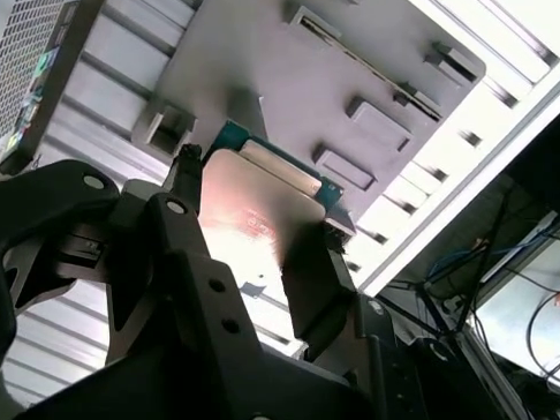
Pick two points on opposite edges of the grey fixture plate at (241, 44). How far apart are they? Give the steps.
Actual size ≈ 21.5 cm
Opposite edges: (199, 11), (427, 138)
Size in the image = √((427 − 199)² + (138 − 11)²) = 261 px
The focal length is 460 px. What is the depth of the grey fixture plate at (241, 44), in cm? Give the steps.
Distance = focal length × actual size / size in the image = 460 × 21.5 / 261 = 37.9 cm
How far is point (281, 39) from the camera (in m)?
0.35
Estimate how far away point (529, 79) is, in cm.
36.9
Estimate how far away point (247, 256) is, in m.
0.15
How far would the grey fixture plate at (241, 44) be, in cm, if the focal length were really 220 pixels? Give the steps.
Distance = focal length × actual size / size in the image = 220 × 21.5 / 261 = 18.1 cm
